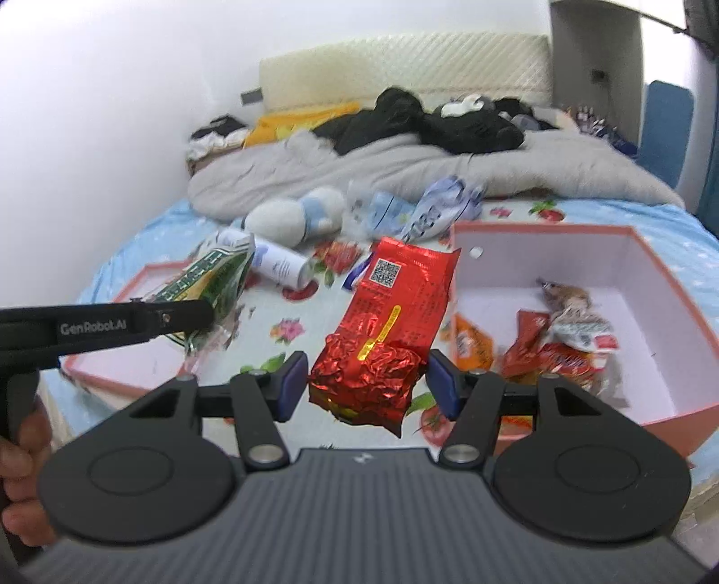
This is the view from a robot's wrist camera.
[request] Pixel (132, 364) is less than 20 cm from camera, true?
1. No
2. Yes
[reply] 1.
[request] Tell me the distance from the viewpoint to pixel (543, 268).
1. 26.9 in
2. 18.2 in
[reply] 2.
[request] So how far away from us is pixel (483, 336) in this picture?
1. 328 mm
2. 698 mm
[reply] 1.
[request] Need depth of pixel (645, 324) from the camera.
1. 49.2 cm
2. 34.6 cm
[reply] 2.
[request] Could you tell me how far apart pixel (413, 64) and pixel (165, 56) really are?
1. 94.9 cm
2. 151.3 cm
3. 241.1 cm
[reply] 2.
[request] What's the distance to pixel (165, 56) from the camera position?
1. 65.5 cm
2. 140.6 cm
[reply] 2.
